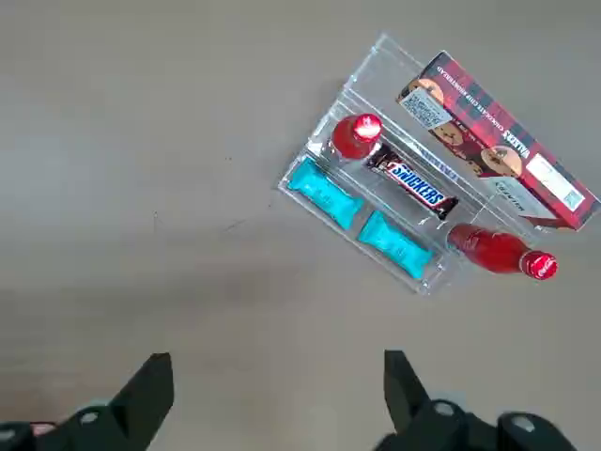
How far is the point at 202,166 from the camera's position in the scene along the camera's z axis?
1.988ft

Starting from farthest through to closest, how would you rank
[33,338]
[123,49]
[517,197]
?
[33,338], [123,49], [517,197]

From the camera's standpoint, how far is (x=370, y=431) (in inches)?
26.29

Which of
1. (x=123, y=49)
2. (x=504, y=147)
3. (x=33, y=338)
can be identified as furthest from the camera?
(x=33, y=338)

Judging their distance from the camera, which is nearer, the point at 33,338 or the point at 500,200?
the point at 500,200

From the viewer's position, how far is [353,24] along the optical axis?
587 mm

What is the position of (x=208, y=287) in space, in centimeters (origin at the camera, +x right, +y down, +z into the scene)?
(-16.2, 10.5, 63.0)

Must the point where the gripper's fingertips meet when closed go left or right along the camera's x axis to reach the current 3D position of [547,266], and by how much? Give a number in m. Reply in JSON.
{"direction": "right", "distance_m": 0.258}

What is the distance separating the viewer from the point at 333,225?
620 millimetres

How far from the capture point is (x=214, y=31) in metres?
0.582

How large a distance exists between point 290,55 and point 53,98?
39.1cm

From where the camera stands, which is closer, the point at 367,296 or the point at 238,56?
the point at 238,56

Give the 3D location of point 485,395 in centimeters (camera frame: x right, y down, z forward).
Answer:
(33.7, 30.9, 66.4)

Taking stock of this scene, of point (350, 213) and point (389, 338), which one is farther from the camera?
point (389, 338)

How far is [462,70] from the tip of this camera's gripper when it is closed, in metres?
0.347

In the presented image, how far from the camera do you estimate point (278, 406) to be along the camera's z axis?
0.658 metres

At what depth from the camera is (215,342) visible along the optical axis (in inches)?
25.26

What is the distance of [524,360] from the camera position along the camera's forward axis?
25.87 inches

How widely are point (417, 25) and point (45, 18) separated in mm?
595

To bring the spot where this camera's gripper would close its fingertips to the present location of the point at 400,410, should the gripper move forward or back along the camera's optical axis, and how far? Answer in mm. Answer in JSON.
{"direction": "back", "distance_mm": 43}

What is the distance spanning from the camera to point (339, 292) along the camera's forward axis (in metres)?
0.636

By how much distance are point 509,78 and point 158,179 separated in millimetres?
611

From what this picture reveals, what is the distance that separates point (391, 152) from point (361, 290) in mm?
252

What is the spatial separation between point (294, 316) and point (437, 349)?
0.265 m

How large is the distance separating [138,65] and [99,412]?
0.615 meters

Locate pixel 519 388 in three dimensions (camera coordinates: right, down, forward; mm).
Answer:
(401, 297, 663)

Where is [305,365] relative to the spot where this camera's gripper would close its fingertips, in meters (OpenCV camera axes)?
(0.016, 0.194, 0.495)
